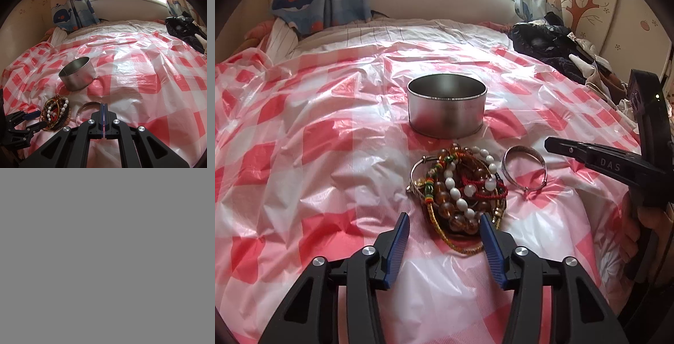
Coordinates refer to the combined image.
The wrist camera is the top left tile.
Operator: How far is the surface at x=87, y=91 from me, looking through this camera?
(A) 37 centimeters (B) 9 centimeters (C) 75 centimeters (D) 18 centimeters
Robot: (D) 18 centimeters
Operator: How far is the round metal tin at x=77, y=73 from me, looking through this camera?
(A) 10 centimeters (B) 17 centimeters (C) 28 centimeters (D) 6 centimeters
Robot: (B) 17 centimeters
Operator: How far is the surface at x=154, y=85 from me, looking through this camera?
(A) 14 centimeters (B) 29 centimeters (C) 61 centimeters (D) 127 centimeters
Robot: (A) 14 centimeters
